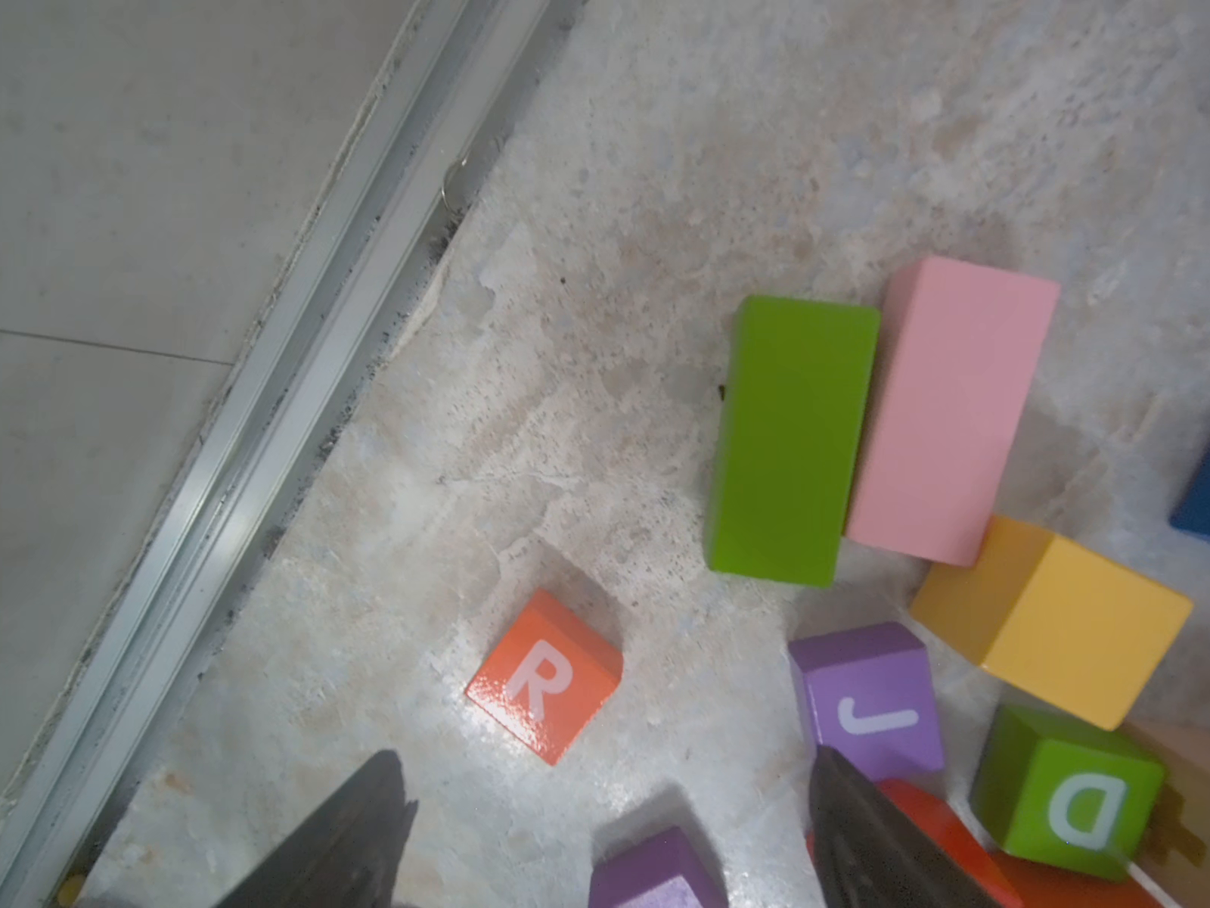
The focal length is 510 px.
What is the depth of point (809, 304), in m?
0.112
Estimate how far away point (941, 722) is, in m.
0.133
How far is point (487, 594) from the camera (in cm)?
14.3
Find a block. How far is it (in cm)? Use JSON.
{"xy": [800, 370], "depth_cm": 11.4}
